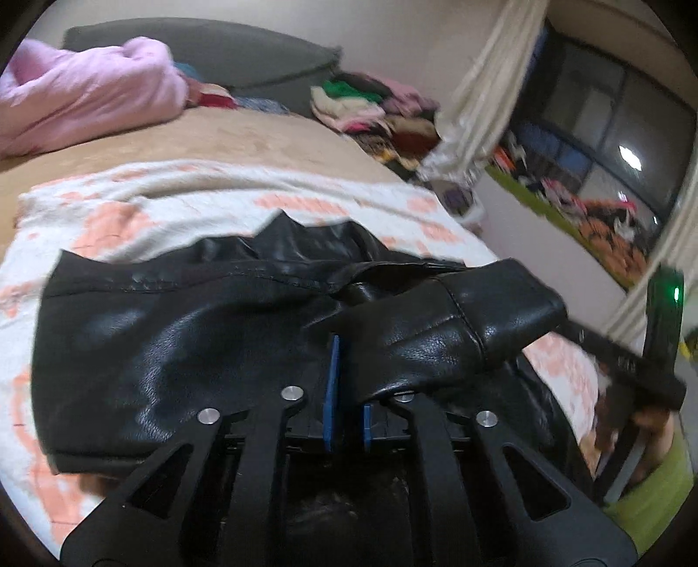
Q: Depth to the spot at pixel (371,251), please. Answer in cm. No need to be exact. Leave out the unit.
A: 36
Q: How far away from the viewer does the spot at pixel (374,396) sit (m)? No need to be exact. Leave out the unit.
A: 0.08
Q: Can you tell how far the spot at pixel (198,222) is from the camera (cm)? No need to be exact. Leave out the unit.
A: 31
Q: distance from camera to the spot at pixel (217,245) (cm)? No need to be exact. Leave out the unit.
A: 26
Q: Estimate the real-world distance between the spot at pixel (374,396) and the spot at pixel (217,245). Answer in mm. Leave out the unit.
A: 248
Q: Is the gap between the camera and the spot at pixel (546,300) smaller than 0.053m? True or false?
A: false
